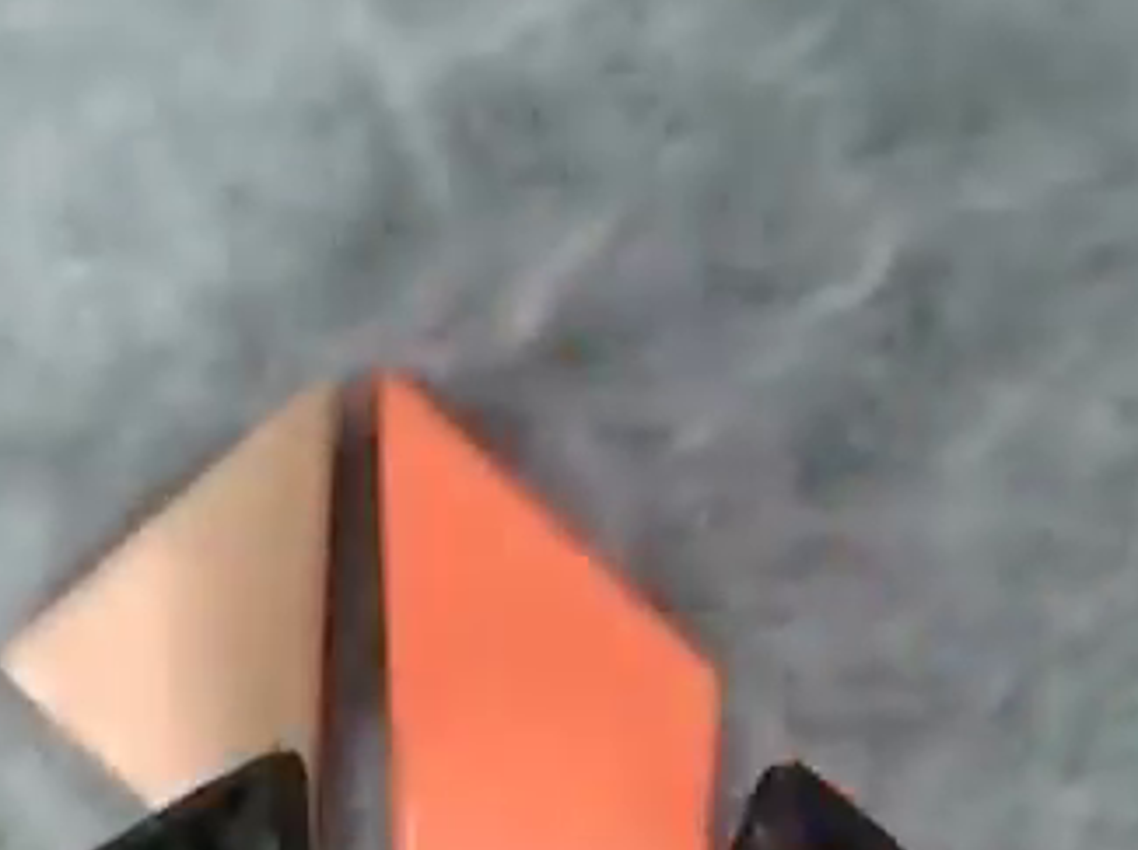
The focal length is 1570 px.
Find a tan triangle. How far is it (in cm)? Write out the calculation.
Position in the image: (187, 631)
Edge pixels: (156, 516), (324, 704)
Apparent size = sqrt((324 - 156)**2 + (704 - 516)**2) = 252 px
Physical size ~ 2.0 cm
Depth = focal length * physical size / apparent size = 1570 * 2.0 / 252 = 12.5 cm
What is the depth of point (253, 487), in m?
0.12
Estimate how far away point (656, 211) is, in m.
0.12
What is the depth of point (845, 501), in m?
0.13
